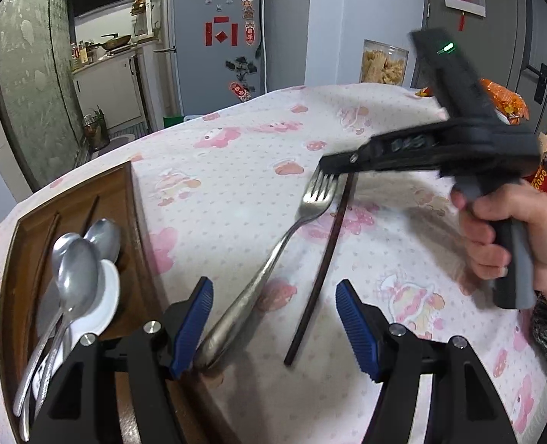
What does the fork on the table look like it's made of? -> It looks like it's made of shiny metal.
What depth would a depth sensor at the camera report for the point at (x=275, y=43)? Measure in metres. -> Roughly 0.758 metres from the viewpoint.
Depth of the spoons at (x=77, y=271) from the viewer? Measure in metres. -> Looks like 0.111 metres.
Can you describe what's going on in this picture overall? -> A gripper with blue-padded fingers is over a table covered with a pink-patterned white cloth, where a fork and a dark stick lie side by side. A brown tray of spoons and other utensils is on the left, and on the right a hand holds a black gripping device. Behind the table are a grey door-like panel with red decorations and a glimpse of a kitchen counter.
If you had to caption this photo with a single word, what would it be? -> Cutlery
